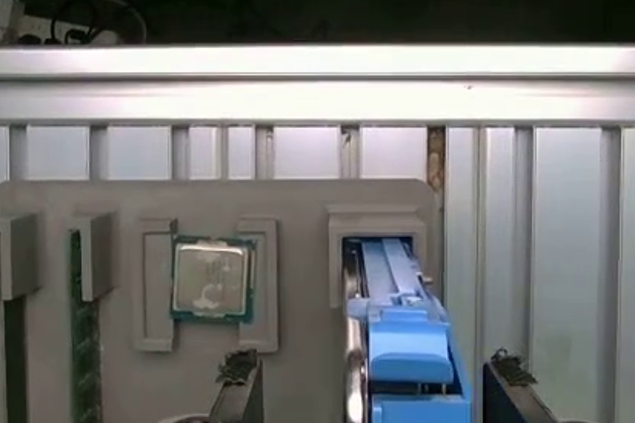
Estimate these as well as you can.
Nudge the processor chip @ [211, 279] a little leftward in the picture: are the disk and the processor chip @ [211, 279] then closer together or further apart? Further apart
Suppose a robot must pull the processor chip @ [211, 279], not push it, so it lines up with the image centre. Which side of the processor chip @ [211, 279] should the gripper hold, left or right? Right
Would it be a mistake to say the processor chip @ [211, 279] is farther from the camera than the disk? No
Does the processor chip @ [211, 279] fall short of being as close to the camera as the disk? Yes
